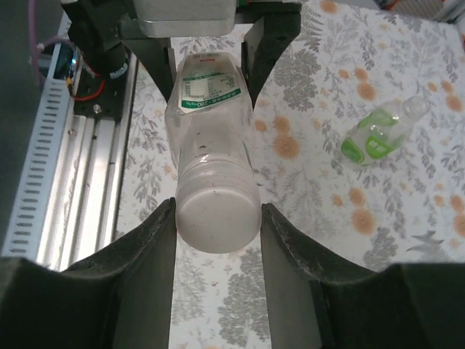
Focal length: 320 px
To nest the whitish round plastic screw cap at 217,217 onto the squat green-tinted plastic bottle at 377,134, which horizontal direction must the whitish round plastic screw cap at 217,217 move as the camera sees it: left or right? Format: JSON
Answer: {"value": "right"}
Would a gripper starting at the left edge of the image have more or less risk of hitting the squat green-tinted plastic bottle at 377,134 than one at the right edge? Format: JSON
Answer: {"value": "less"}
